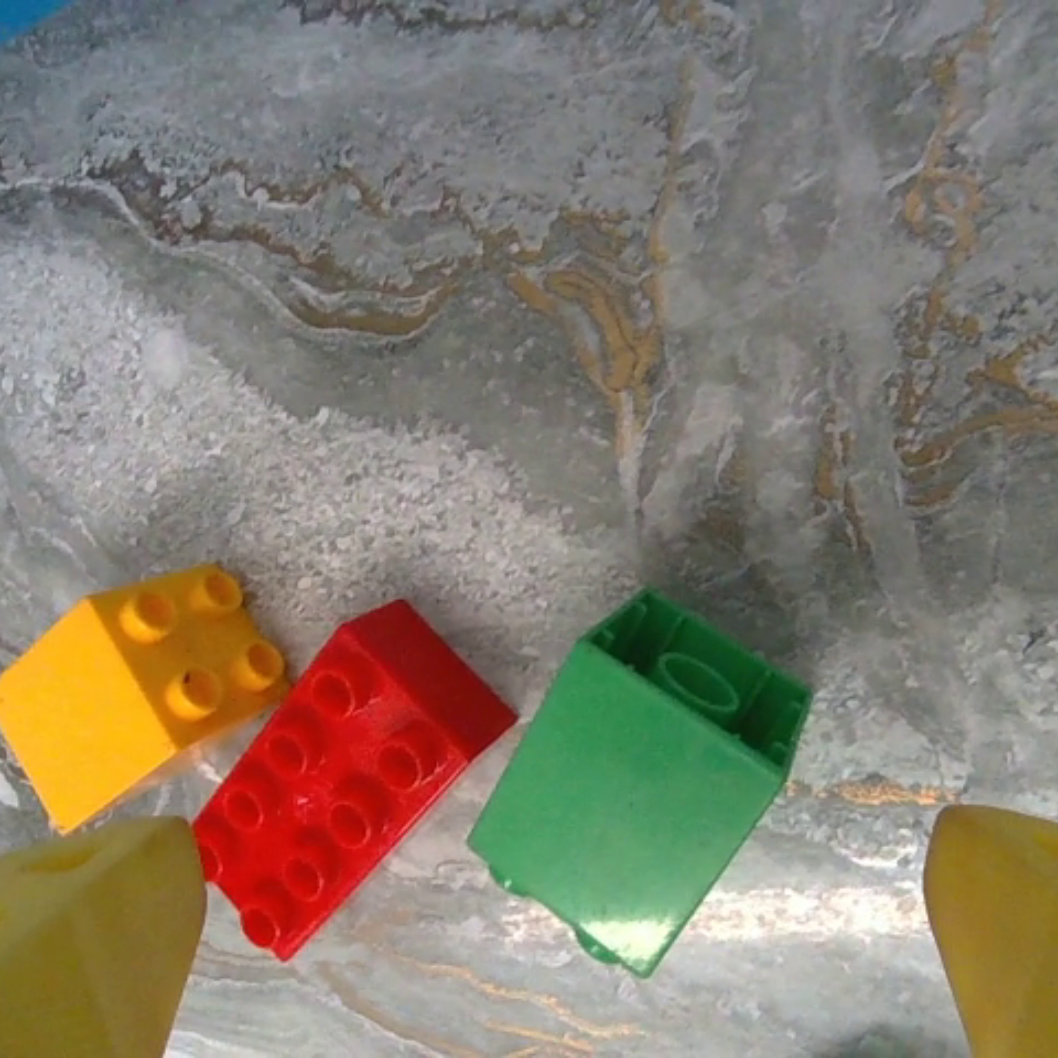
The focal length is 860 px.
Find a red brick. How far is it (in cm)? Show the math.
Location: (344, 772)
Edges: (272, 718), (400, 839)
Span in pixels = √((400 - 272)² + (839 - 718)²) = 176 px
Actual span ≈ 3.1 cm
Depth = focal length · actual span / span in pixels = 860 · 3.1 / 176 = 15.1 cm
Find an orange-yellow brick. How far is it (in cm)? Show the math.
Location: (133, 695)
Edges: (82, 602), (178, 755)
Span in pixels = √((178 - 82)² + (755 - 602)²) = 181 px
Actual span ≈ 3.1 cm
Depth = focal length · actual span / span in pixels = 860 · 3.1 / 181 = 14.7 cm
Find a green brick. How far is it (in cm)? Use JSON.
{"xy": [644, 794], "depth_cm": 11.3}
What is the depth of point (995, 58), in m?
0.112
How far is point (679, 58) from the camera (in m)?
0.127
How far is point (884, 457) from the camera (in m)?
0.125
